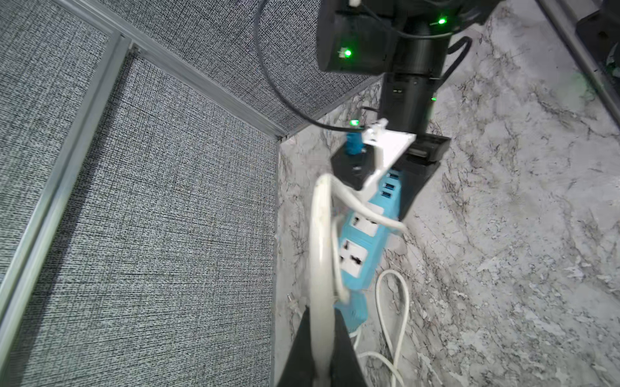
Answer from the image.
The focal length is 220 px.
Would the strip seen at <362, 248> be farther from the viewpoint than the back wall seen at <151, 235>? No.
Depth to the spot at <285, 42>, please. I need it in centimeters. 55.4 cm.
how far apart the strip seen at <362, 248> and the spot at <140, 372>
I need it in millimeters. 488 mm.
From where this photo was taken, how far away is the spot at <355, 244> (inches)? 9.9 in.
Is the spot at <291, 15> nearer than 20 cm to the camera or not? No.
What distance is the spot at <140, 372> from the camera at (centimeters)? 40.6 cm.
